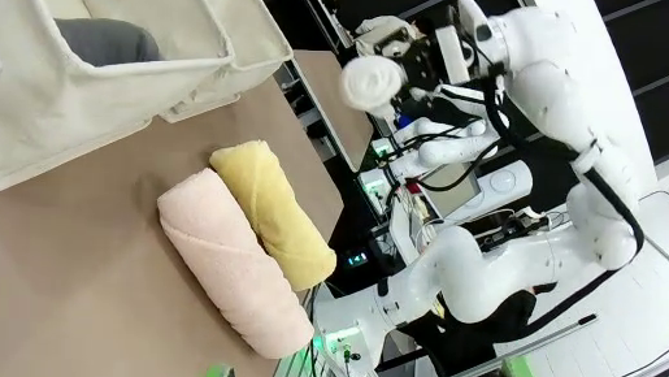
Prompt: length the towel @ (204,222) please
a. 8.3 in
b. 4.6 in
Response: a

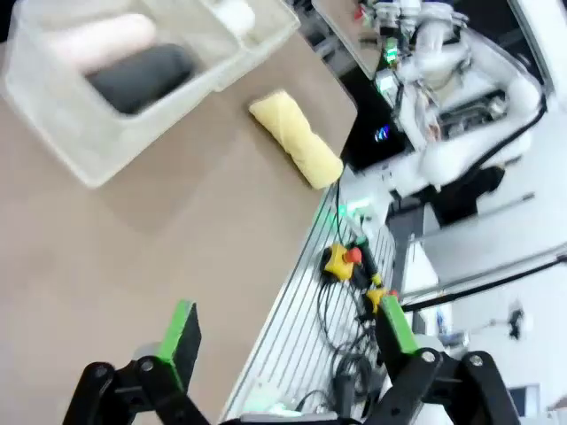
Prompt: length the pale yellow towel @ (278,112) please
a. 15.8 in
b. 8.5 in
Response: b

